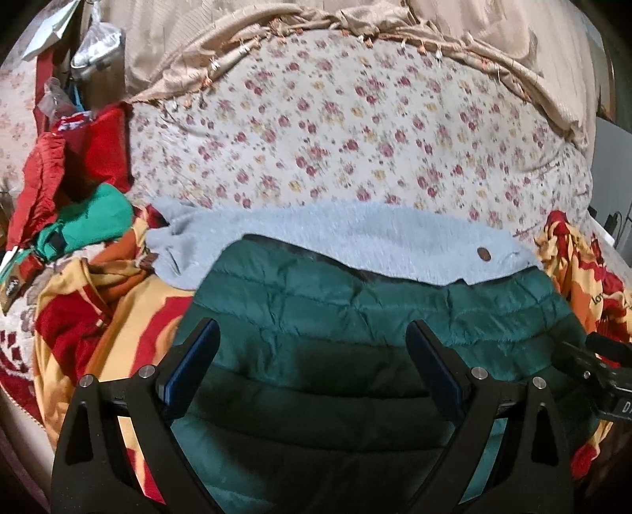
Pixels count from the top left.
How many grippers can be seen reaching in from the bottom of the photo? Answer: There are two black grippers.
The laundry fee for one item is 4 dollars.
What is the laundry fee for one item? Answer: 4 dollars
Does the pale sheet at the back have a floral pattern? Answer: Yes, it is printed with small flowers.
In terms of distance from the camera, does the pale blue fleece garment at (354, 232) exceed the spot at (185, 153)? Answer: No
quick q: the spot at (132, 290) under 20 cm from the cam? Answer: No
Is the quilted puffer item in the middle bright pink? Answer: No, the quilted puffer item is dark green.
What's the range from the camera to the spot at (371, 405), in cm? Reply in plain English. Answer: 13.1 cm.
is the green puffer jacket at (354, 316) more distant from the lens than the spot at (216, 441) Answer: Yes
